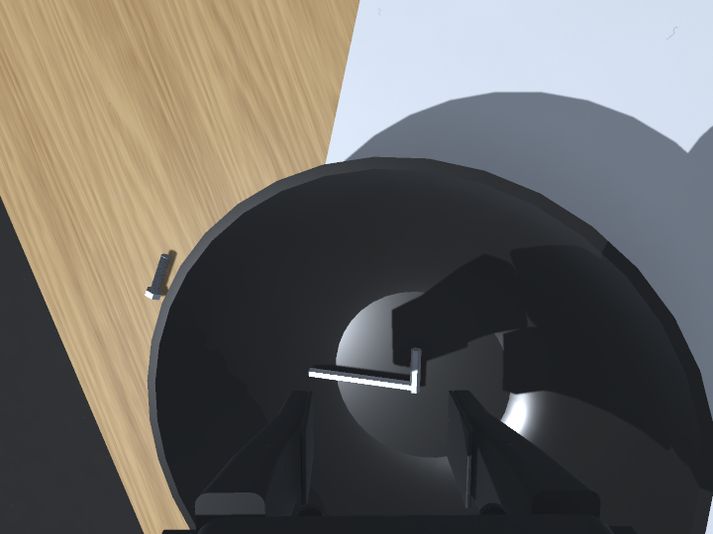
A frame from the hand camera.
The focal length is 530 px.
[request] I need the offset from my fingertips to the bolt along my own left/right, up/down and forward/back axes. Answer in meters. Round it.
[reply] 0.09 left, 0.03 up, 0.07 forward
[request] The bowl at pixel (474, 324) is the target. How far do I shift sideways and vertically to align (meters)? Round it.
[reply] 0.03 right, 0.02 up
[request] teleop check: sideways distance from claw to the spot at pixel (604, 112) (meters)? Round it.
[reply] 0.07 right
[request] Looking at the image, how far left or right of the fingertips is the spot at pixel (558, 67) (meters)? Round it.
[reply] 0.06 right
[request] Tell me whether the spot at pixel (515, 6) sits left of the fingers. Return a boolean.
[reply] False
[request] For pointing straight at the spot at pixel (558, 67), is the needed shift up or down in the camera frame?
[reply] up
[request] The gripper tips — how far from the hex key (meters)? Round it. Leave out the unit.
[reply] 0.03
